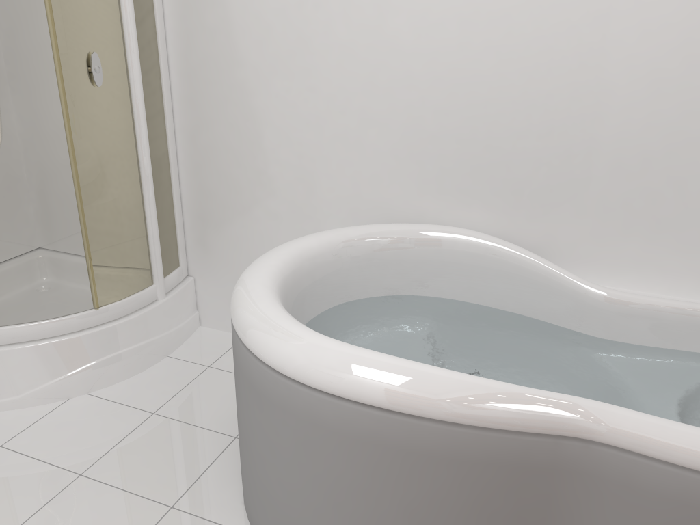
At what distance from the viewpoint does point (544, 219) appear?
197cm

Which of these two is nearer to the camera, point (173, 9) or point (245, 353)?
point (245, 353)

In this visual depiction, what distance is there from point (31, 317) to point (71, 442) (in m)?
0.80

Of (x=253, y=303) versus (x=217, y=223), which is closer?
(x=253, y=303)

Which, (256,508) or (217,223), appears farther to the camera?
(217,223)

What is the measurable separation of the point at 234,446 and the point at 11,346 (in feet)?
2.76

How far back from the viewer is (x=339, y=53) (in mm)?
2040

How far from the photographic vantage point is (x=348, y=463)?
126 centimetres

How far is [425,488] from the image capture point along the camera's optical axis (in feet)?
4.06

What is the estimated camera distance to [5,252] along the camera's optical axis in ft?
9.01

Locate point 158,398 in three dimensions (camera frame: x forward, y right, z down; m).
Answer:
(2.19, -0.69, 0.49)

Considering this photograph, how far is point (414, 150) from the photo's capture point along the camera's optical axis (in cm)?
206

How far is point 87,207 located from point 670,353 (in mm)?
1866

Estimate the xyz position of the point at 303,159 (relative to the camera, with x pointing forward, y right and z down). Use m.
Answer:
(2.23, -0.17, -0.38)

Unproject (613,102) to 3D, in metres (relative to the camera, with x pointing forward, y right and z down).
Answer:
(1.78, 0.77, -0.47)

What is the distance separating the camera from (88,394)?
7.25 ft

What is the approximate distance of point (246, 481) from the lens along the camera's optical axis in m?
1.60

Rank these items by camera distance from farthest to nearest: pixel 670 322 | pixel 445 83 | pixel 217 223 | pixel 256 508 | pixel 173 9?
pixel 217 223, pixel 173 9, pixel 445 83, pixel 670 322, pixel 256 508

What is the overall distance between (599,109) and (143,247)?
1.65 m

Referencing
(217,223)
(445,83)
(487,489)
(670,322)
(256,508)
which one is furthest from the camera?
(217,223)

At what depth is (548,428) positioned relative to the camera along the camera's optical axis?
1187 millimetres

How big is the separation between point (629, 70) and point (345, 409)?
1.28 metres

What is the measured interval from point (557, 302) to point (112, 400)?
5.13 ft
